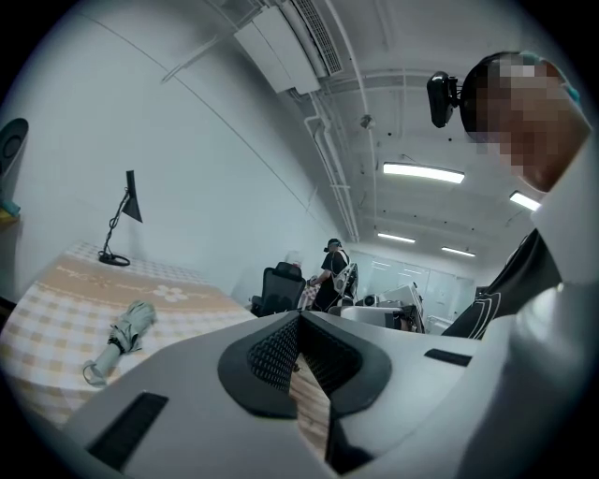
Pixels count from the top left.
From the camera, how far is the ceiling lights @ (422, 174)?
About 144 cm from the camera.

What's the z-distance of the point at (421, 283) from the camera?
391 cm.

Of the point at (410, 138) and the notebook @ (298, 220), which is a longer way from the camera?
I don't see any notebook in this image.

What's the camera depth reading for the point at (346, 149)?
Roughly 207 cm.

